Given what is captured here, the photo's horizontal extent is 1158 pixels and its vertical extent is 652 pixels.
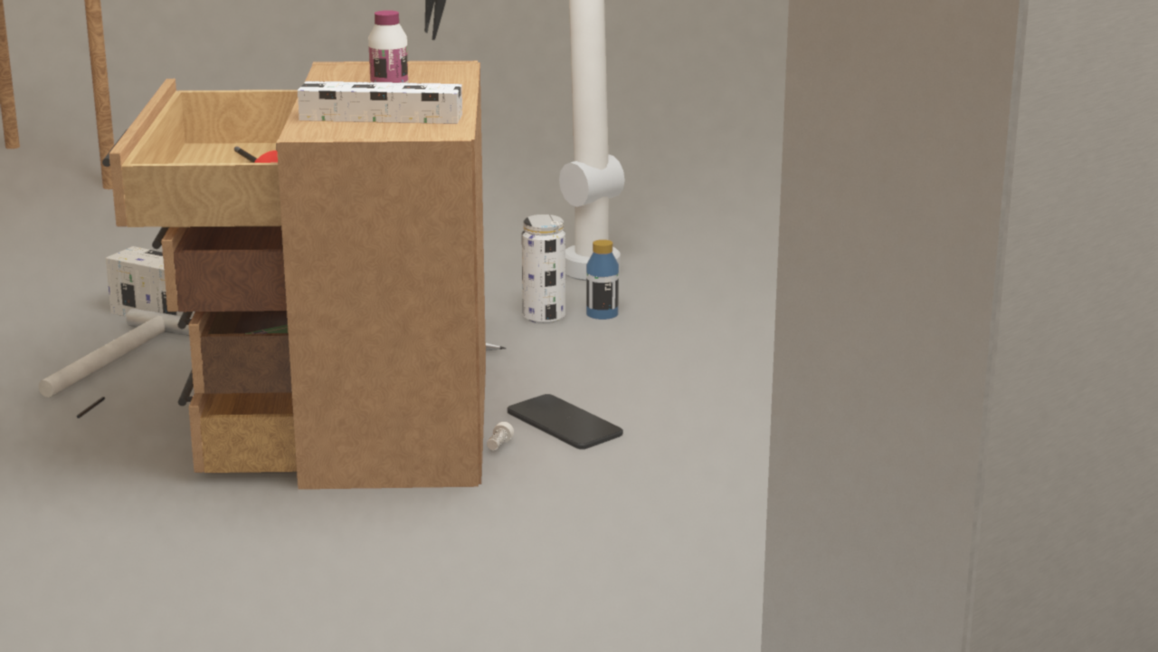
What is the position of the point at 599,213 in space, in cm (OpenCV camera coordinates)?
(3.2, -17.8, 283.1)

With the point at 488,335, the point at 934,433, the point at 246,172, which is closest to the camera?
the point at 934,433

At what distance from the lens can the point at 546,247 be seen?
103.43 inches

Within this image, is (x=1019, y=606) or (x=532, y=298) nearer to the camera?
(x=1019, y=606)

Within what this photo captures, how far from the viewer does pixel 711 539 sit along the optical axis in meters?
2.045

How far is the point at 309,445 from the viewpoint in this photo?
7.026 feet

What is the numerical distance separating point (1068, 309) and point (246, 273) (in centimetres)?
103.6

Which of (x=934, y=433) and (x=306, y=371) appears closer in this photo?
(x=934, y=433)

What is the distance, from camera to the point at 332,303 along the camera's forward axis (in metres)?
2.077

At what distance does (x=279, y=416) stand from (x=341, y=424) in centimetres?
8.0

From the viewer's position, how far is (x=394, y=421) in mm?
2134

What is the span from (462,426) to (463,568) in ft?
0.710

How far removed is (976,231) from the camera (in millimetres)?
1305

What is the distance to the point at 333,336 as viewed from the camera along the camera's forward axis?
2.092 metres

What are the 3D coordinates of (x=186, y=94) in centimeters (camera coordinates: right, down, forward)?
(-51.5, -30.3, 235.6)

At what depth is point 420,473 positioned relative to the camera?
2159mm

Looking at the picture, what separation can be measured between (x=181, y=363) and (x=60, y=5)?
2.705 m
